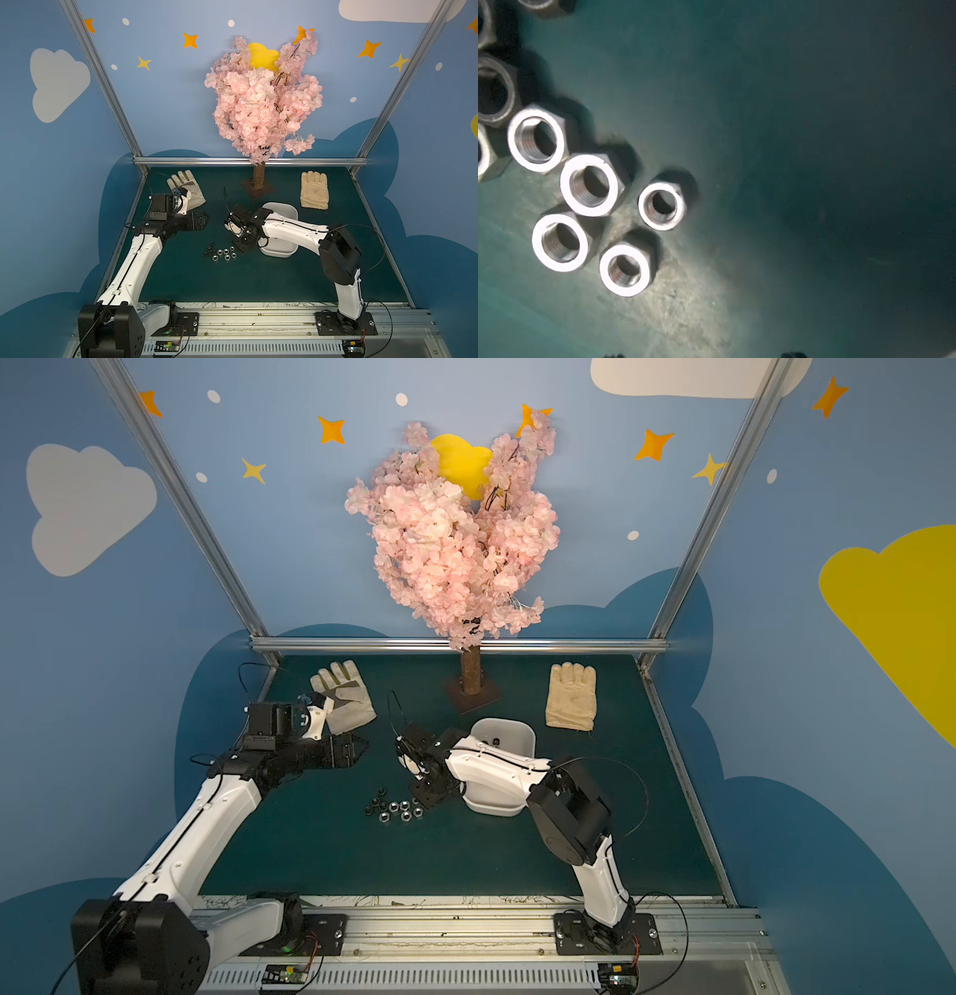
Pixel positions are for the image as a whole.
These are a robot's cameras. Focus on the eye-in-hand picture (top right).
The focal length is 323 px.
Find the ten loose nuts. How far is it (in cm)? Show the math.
Pixel: (565, 183)
Opposite edges: (560, 185), (624, 185)
Size in the image = 624 − 560 = 64 px
Physical size ≈ 2.5 cm
Depth = focal length × physical size / size in the image = 323 × 2.5 / 64 = 12.6 cm
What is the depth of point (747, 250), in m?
0.136
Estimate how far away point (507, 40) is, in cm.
12.4
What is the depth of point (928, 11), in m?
0.114
